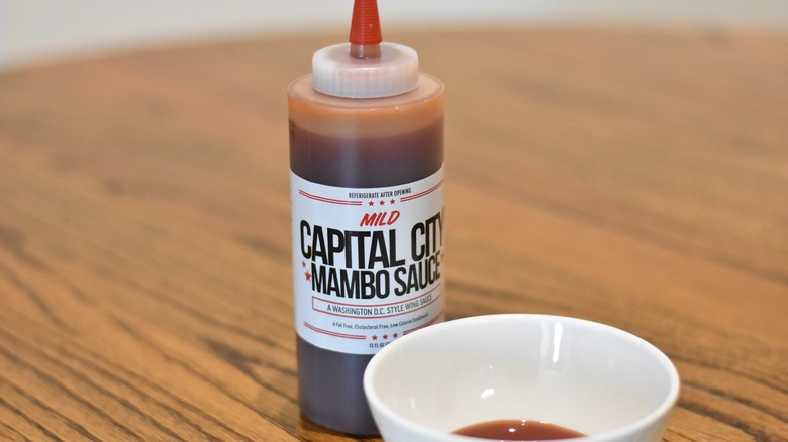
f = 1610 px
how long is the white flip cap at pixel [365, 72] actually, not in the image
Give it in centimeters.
4.0
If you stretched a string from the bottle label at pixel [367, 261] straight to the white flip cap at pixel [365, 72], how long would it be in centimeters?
7.2
